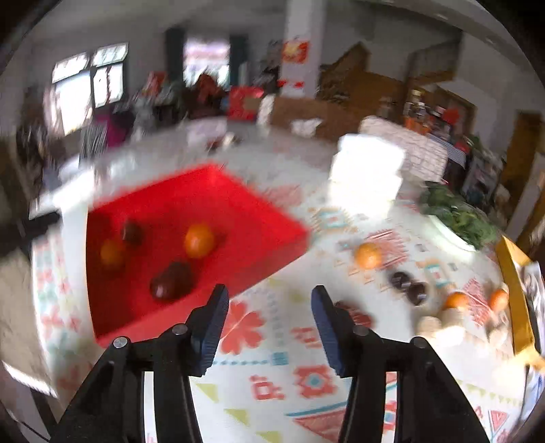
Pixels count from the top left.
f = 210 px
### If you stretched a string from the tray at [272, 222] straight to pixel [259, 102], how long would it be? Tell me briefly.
About 8.9ft, straight-line.

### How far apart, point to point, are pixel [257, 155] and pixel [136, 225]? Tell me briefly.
1.1ft or so.

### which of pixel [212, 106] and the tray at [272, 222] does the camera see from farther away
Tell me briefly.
It would be pixel [212, 106].

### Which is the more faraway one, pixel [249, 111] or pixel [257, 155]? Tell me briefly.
Pixel [249, 111] sits farther back.

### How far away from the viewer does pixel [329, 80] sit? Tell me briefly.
Somewhere near 8.9ft.

